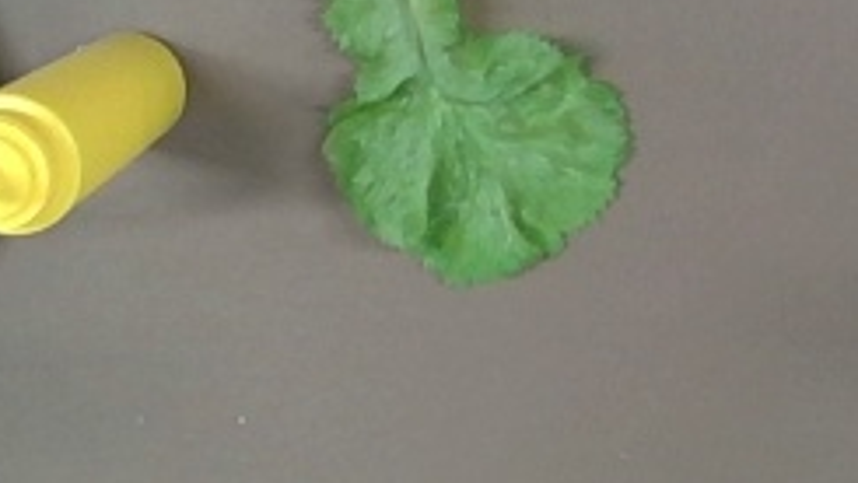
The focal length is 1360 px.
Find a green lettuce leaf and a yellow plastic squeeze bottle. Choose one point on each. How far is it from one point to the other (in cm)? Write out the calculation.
Green lettuce leaf: at (478, 148), depth ≈ 56.6 cm
Yellow plastic squeeze bottle: at (40, 141), depth ≈ 42.1 cm
Offset in the image plane ≈ 13.0 cm
Depth offset = 56.6 − 42.1 = 14.5 cm
Straight-line distance = √(offset in the image plane² + depth offset²) = √(13.0² + 14.5²) = 19.5 cm
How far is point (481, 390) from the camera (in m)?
0.596
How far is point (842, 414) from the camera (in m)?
0.592
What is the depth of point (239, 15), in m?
0.568
